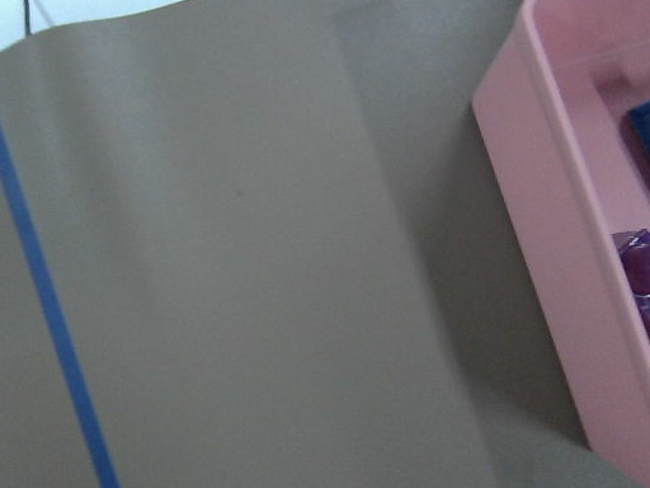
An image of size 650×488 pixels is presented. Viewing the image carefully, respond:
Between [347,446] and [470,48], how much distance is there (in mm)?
251

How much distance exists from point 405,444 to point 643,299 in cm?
15.5

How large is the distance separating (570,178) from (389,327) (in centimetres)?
13.4

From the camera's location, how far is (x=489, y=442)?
34.8 cm

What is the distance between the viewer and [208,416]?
1.128 ft

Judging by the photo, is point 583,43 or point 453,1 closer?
point 583,43

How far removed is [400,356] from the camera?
350 mm

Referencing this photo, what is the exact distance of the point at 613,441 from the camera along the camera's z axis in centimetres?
31.7

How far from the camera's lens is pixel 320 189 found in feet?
1.168

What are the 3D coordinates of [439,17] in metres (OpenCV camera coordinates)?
(0.070, -0.139, 0.367)

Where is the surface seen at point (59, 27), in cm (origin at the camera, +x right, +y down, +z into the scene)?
(-16.5, -13.5, 36.5)

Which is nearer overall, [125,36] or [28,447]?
[28,447]

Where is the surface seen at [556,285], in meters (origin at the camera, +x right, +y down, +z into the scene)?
(0.126, 0.022, 0.324)

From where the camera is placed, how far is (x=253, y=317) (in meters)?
0.349

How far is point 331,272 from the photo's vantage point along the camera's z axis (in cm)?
35.3

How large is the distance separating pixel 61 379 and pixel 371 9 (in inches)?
11.37

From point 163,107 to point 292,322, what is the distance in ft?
0.496

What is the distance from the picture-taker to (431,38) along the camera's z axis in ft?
1.200

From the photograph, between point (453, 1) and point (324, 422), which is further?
point (453, 1)

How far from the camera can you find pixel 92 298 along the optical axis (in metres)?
0.345

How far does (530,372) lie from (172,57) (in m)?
0.286
